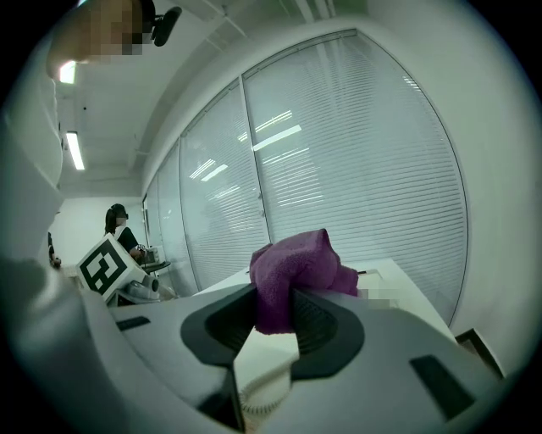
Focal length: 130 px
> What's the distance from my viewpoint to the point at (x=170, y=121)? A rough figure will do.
Around 1.6 m.
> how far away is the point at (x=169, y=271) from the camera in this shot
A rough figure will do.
Around 1.8 m.
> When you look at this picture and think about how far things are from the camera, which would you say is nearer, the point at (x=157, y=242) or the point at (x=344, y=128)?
The point at (x=344, y=128).
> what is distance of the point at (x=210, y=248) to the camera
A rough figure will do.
Around 1.1 m.
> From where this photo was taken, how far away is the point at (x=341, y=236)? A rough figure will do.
Around 0.6 m.
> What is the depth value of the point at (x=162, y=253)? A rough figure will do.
Around 1.7 m.
